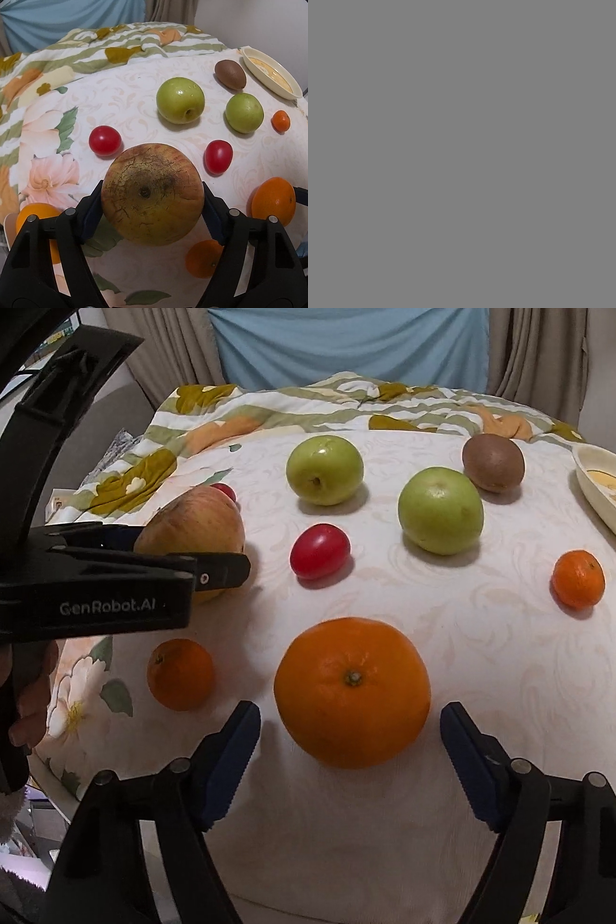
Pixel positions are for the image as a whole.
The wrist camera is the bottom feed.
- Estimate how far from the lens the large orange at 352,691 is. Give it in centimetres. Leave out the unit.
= 8.9
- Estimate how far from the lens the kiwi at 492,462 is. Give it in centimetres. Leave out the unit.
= 16.6
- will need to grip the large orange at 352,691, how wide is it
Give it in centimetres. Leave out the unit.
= 5.5
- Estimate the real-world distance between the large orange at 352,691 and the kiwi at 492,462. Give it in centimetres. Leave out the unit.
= 19.1
